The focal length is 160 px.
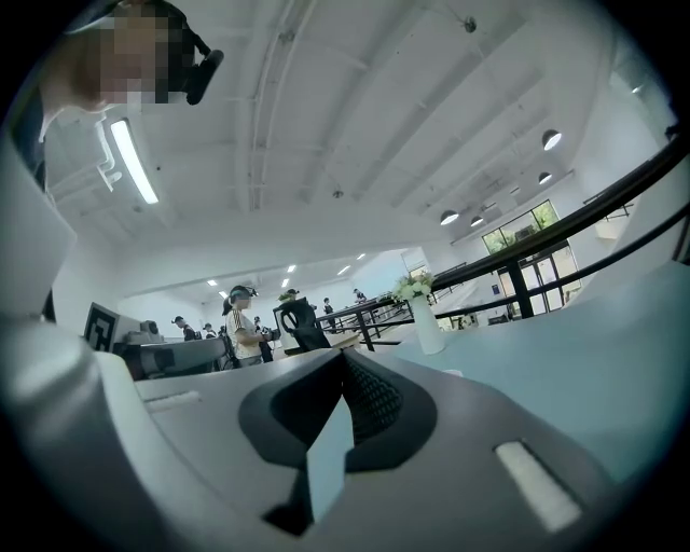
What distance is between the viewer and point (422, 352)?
2.033 feet

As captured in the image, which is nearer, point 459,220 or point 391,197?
point 391,197

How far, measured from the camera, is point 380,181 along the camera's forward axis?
12.229 feet

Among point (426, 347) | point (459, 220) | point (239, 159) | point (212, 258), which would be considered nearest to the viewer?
point (426, 347)

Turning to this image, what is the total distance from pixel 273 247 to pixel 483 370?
3353 mm

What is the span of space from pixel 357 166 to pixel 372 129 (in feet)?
2.75

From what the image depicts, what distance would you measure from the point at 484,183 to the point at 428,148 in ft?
9.02

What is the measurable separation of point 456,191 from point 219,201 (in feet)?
20.63

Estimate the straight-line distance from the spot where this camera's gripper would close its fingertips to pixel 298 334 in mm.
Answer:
777

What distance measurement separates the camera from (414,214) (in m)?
5.22

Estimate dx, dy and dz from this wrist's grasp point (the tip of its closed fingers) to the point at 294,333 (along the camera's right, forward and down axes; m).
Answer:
(-0.262, 0.685, 0.276)

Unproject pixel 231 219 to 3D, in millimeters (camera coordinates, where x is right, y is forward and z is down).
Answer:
(-2303, 2780, -1016)

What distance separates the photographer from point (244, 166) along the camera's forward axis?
1.96 metres

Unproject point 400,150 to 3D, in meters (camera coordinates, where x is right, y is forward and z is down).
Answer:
(1.087, 2.776, -2.427)

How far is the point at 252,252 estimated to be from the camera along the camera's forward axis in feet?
9.32

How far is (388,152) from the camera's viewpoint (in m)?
2.93

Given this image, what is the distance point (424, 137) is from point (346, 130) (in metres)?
1.77

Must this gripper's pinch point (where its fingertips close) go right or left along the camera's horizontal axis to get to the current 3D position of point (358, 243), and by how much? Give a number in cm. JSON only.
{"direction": "right", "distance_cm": 29.6}

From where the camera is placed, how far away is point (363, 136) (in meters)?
2.44

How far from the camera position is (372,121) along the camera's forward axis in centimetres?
217.0

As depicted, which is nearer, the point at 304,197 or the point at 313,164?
the point at 313,164

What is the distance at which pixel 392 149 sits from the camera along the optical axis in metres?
2.83

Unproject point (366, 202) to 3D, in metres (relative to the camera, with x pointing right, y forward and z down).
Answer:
(0.541, 4.356, -1.913)

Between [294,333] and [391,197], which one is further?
[391,197]

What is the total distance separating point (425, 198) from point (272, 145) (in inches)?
176.11

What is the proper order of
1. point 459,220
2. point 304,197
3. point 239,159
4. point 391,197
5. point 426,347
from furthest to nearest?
point 459,220
point 391,197
point 304,197
point 239,159
point 426,347

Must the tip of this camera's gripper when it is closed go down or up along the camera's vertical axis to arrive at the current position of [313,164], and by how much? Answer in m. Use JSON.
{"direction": "up", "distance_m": 2.018}
